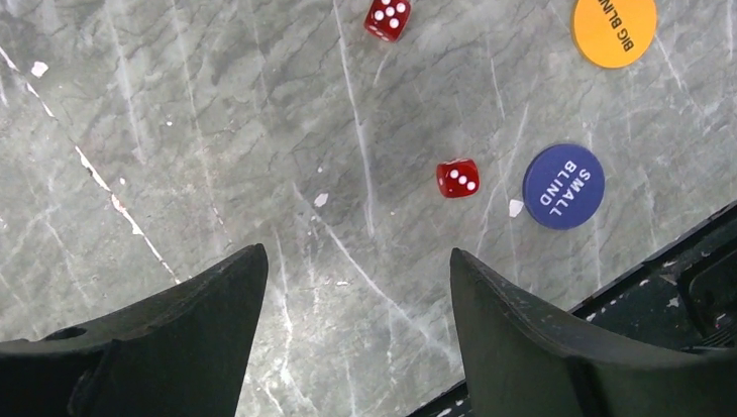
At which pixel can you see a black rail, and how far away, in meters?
(735,274), 0.256 meters

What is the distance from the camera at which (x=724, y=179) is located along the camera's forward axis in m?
0.25

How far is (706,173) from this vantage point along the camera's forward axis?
0.825ft

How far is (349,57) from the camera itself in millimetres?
216

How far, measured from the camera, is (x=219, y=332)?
10.5cm

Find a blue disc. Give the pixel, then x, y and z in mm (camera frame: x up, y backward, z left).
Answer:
(563,185), at (13, -238, -108)

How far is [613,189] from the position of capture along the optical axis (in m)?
0.25

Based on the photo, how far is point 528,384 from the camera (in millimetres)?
73

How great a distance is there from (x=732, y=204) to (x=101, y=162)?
0.35 meters

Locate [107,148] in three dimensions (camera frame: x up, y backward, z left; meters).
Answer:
(0.029, -0.209, 0.125)

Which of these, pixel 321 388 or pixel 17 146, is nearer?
pixel 17 146

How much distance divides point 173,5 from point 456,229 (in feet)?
0.59

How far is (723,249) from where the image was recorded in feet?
0.85

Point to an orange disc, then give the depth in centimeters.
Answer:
(614, 19), 22.6 centimeters

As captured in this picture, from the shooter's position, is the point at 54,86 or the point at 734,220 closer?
the point at 54,86

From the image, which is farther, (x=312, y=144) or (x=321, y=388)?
(x=321, y=388)

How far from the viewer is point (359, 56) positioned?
8.53 inches

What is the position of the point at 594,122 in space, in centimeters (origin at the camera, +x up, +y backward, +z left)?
(4.7, -23.8, -12.5)

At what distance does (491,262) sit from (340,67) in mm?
133

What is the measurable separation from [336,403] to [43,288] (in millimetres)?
162
